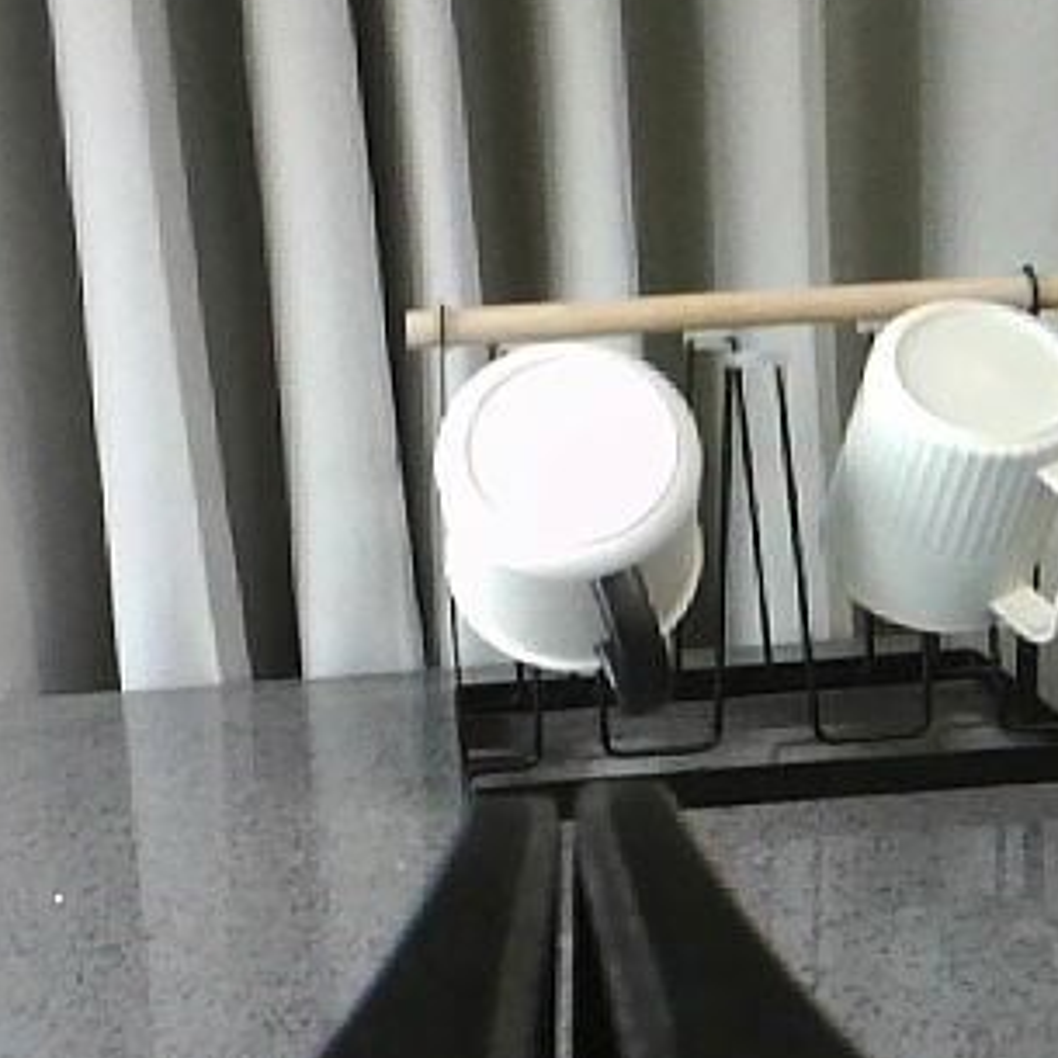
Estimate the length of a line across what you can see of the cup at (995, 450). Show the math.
Physical size ≈ 11.6 cm
Edges: (941, 633), (1034, 320)
Size in pixels = sqrt((1034 - 941)^2 + (633 - 320)^2) = 327 px
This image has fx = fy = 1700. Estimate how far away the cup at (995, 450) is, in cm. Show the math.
Distance = focal length * physical size / size in pixels = 1700 * 11.6 / 327 = 60.3 cm
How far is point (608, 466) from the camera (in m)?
0.54
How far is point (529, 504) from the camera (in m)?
0.54
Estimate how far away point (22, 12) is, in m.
0.77
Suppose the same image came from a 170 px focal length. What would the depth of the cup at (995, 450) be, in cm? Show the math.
Distance = focal length * physical size / size in pixels = 170 * 11.6 / 327 = 6.0 cm
